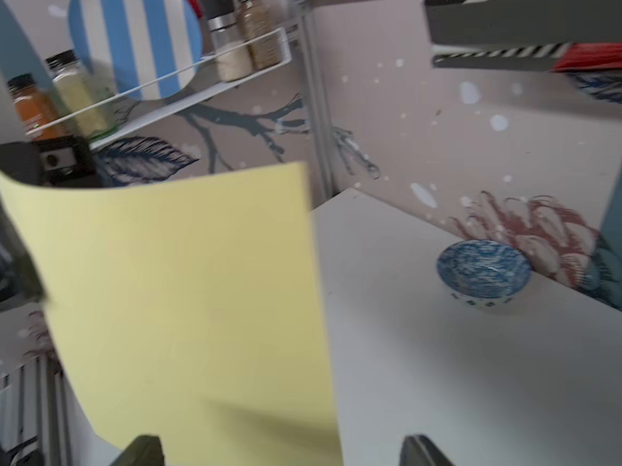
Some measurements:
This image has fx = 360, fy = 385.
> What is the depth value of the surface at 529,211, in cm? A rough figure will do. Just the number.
58
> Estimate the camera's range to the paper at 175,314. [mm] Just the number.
88
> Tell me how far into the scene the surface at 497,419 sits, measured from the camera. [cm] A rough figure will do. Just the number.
43
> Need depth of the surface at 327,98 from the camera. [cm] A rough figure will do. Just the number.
83
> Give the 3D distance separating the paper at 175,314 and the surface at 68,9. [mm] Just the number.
653
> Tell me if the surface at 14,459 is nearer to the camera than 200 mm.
no
